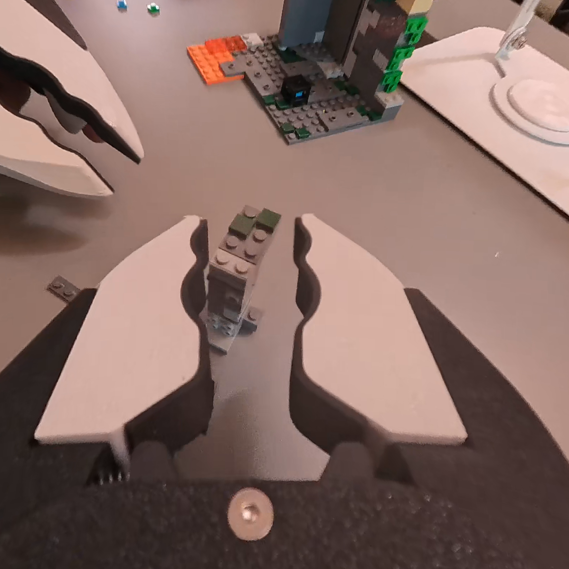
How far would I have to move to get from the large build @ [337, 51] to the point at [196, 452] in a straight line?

Approximately 30.9 centimeters.

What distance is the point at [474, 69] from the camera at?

Approximately 34.5 centimeters.

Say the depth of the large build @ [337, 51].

Approximately 30.4 centimeters.

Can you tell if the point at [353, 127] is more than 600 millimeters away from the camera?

No.

